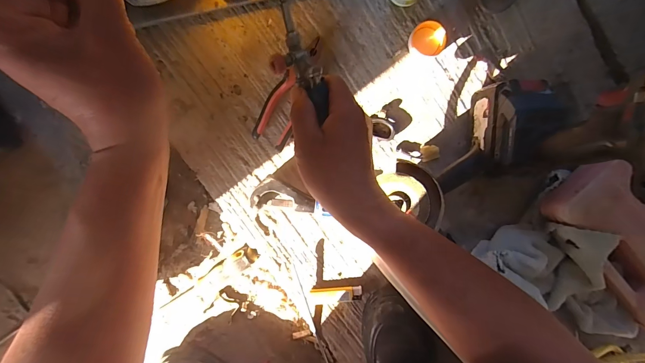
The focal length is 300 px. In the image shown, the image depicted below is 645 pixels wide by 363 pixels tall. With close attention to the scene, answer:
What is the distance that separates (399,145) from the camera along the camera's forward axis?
442 millimetres

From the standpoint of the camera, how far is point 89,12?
189 mm

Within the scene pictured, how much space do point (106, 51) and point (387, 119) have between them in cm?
33.5

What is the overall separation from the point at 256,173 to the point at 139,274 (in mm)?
237

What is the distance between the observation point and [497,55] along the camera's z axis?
430 mm

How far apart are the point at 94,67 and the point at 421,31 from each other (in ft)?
1.27

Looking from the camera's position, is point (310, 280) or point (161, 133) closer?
point (161, 133)

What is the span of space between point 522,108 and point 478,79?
0.373ft

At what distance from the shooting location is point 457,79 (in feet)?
1.42

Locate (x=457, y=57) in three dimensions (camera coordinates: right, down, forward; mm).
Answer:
(195, -178, 429)

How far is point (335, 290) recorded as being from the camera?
46.6 cm

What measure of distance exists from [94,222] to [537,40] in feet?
1.84

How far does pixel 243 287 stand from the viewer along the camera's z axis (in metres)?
0.49

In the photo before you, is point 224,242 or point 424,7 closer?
point 424,7

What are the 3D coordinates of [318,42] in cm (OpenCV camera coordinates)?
(-0.6, -18.9, 40.4)

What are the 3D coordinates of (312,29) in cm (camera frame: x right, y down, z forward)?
(-1.4, -21.3, 41.8)

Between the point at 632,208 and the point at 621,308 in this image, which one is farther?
the point at 621,308

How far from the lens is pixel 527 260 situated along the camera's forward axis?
39.5 cm

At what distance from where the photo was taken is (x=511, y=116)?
352 millimetres

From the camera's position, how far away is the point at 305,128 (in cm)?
28.1

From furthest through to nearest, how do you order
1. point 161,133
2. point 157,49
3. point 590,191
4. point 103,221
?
point 157,49, point 590,191, point 161,133, point 103,221

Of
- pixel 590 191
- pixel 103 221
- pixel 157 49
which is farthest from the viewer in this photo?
pixel 157 49

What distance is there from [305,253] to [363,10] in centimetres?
36.4
